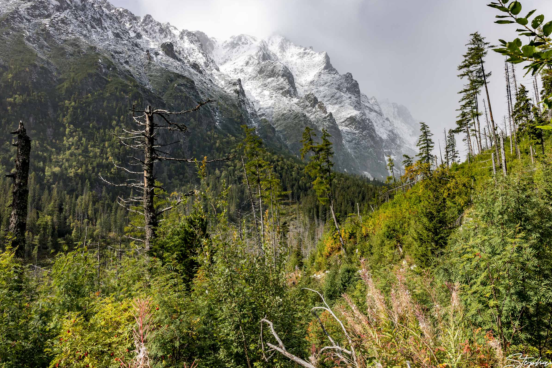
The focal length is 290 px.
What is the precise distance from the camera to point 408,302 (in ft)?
9.58

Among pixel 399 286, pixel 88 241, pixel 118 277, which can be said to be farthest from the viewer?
pixel 88 241

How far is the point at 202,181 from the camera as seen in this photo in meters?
5.88

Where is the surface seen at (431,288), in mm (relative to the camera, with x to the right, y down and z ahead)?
(3999, 2697, 7970)

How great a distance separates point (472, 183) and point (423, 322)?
84.1ft

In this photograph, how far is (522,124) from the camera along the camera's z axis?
2530 centimetres

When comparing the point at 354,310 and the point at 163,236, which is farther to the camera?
the point at 163,236

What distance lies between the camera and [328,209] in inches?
2928

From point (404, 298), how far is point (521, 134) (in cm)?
4279

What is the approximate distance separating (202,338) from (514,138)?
4159 cm

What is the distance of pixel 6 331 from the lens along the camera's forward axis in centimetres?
413

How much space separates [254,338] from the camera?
4.92m

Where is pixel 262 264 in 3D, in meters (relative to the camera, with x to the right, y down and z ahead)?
(-0.28, 1.53, 5.68)

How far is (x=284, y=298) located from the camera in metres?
5.40

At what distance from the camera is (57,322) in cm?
490

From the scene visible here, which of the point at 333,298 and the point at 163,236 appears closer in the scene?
the point at 163,236

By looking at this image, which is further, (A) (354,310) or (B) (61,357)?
(B) (61,357)

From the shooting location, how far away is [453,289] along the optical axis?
158 inches

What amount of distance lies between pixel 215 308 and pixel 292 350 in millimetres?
1490

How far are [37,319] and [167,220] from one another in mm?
5160

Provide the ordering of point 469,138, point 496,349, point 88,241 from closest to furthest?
1. point 496,349
2. point 88,241
3. point 469,138

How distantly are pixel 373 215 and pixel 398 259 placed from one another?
1540 cm

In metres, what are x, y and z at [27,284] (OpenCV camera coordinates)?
(-5.13, 2.06, 5.88)
